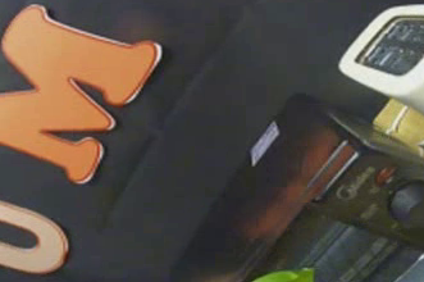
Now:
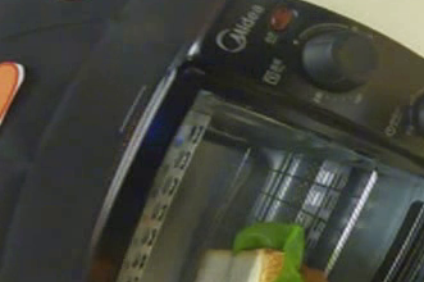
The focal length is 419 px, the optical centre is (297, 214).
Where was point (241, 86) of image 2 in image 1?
[346, 215]
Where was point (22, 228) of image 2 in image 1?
[146, 177]
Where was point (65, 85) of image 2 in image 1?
[199, 64]
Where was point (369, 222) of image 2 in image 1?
[416, 279]
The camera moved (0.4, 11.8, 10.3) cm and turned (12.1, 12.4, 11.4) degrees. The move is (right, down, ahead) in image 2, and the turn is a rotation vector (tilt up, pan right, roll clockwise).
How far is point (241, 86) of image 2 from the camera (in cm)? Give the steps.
Match in image 1: (346, 215)
Lens distortion: too large to triangulate
Depth ≈ 16.1 cm
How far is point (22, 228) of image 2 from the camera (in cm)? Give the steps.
Match in image 1: (146, 177)
Lens distortion: too large to triangulate
Depth ≈ 57.1 cm
